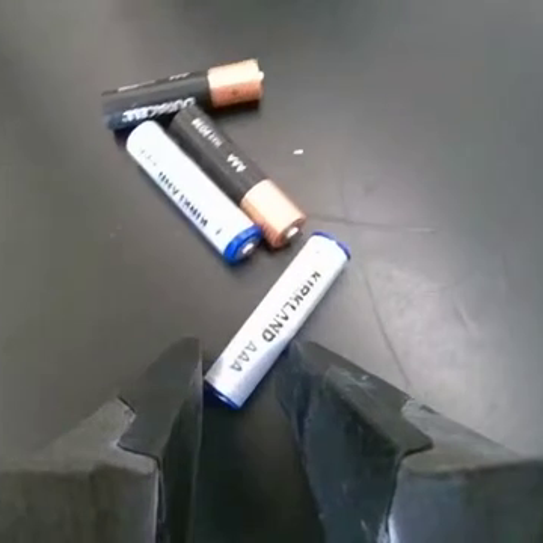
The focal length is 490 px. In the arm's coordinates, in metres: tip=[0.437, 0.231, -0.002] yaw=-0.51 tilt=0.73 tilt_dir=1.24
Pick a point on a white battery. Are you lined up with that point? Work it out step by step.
White battery: at (270, 326)
Where the gripper would land if lowered straight down: (247, 359)
Error right in the image ≈ 0.006 m
Error up in the image ≈ 0.004 m
Image right, in the arm's axes = (cos(yaw), sin(yaw)) = (cos(-0.51), sin(-0.51)) = (0.873, -0.488)
Image up, in the arm's axes = (-sin(yaw), cos(yaw)) = (0.488, 0.873)
Move = error right × image right + error up × image up = 0.006 × (0.873, -0.488) + 0.004 × (0.488, 0.873) = (0.007, 0.001) m
Target = tip + move = (0.437, 0.231) + (0.007, 0.001) = (0.444, 0.232) m
Length of the move = √(0.007² + 0.001²) = 0.007 m
Lined up (within 0.02 m)? 0.007 < 0.02, so yes
